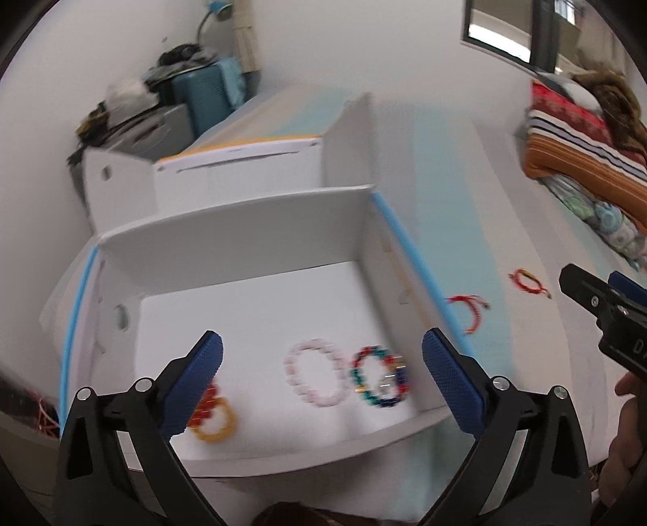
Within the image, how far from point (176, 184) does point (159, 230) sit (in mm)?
238

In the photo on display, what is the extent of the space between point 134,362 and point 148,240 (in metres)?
0.16

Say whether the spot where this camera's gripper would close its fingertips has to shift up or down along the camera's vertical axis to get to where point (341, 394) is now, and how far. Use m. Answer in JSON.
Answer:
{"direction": "down", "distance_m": 0.098}

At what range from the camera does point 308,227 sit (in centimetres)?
28.5

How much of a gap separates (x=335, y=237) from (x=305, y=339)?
0.420 ft

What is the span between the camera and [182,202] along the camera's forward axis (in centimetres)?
41.9

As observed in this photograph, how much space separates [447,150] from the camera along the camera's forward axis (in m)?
0.68

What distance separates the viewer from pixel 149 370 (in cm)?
23.2

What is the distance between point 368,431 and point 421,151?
0.72 m

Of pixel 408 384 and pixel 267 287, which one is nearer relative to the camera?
pixel 408 384

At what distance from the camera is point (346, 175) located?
13.59 inches

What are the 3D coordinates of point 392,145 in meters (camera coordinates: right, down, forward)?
(0.213, -0.359, 0.659)

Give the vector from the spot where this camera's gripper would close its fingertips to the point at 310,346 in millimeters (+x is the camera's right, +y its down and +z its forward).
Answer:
(-11, 54, 137)

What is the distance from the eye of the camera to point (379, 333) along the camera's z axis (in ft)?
0.92

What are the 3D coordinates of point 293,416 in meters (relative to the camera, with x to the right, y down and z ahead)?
(-0.028, 0.151, 0.218)

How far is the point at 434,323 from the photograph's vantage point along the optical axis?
0.610 feet

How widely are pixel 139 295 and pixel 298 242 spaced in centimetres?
24.4

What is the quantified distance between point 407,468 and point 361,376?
4.73 inches

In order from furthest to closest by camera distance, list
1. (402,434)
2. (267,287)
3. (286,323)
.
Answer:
1. (267,287)
2. (286,323)
3. (402,434)

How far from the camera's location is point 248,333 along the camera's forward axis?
0.28 meters

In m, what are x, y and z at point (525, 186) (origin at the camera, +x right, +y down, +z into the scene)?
(0.697, -0.273, 0.601)

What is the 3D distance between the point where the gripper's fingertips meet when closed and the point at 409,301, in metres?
0.13

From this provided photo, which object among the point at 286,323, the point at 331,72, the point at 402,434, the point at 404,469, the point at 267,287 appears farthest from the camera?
the point at 331,72

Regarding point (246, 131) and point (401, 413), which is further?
point (246, 131)

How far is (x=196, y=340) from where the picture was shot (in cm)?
26.5

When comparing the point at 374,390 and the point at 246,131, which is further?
the point at 246,131

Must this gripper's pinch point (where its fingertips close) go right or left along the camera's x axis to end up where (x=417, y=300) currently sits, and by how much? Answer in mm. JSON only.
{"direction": "right", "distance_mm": 86}
